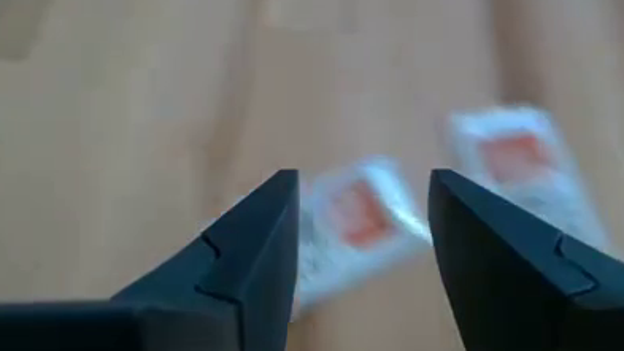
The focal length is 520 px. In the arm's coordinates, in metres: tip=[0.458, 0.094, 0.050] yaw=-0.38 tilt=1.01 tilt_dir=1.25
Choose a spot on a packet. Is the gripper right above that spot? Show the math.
Packet: pixel (351, 218)
Going straight down, the gripper lands at: (373, 273)
Error right in the image ≈ -0.006 m
Error up in the image ≈ 0.017 m
Image right, in the arm's axes = (cos(yaw), sin(yaw)) = (cos(-0.38), sin(-0.38)) = (0.929, -0.371)
Image up, in the arm's axes = (-sin(yaw), cos(yaw)) = (0.371, 0.929)
Move = error right * image right + error up * image up = -0.006 * (0.929, -0.371) + 0.017 * (0.371, 0.929) = (0.001, 0.018) m
Target = tip + move = (0.458, 0.094) + (0.001, 0.018) = (0.459, 0.112) m
Length of the move = sqrt(0.001^2 + 0.018^2) = 0.018 m
Lined up (within 0.02 m)? 0.018 < 0.02, so yes
